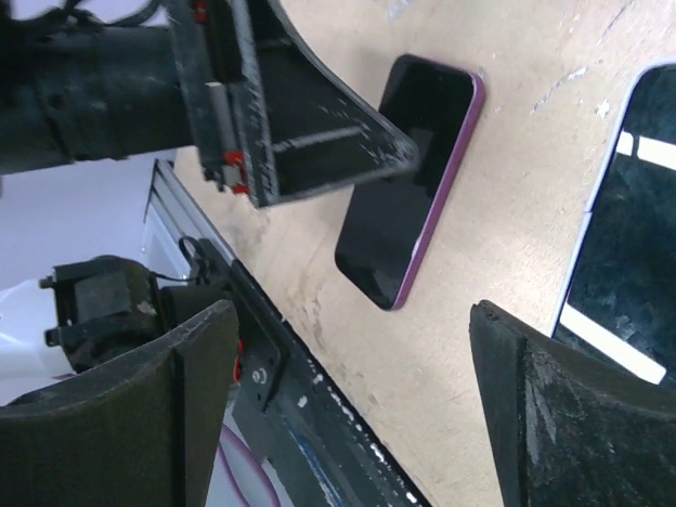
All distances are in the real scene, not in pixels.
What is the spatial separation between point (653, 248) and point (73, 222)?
65.2 centimetres

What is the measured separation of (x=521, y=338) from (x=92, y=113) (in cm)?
19.3

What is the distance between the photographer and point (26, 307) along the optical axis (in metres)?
0.34

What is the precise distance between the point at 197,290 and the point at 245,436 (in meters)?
0.14

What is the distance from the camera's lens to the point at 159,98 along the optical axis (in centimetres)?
20.9

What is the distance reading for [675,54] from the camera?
0.576 ft

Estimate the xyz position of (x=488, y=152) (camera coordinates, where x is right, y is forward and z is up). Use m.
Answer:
(0.078, 0.242, 0.053)

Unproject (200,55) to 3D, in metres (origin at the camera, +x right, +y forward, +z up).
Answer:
(-0.056, 0.196, 0.081)

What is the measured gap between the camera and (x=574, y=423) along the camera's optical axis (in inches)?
2.98

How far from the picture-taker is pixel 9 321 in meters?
0.34

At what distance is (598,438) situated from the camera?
0.222 ft

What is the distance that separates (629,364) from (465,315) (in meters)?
0.09

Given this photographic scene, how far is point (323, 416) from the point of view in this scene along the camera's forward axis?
0.35 metres

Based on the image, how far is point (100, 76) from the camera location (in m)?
0.20

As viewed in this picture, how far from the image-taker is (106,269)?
37.5 cm

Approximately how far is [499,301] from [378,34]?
0.19 m

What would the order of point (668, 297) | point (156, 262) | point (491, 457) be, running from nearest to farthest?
point (668, 297), point (491, 457), point (156, 262)

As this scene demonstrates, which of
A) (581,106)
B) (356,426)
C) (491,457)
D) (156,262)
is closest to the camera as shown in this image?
(581,106)

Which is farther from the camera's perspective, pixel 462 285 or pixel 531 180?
pixel 462 285

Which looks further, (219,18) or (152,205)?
(152,205)

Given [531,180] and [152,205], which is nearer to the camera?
[531,180]

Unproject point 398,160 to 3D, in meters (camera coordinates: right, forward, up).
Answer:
(0.029, 0.226, 0.044)

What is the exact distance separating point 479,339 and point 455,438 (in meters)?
0.15
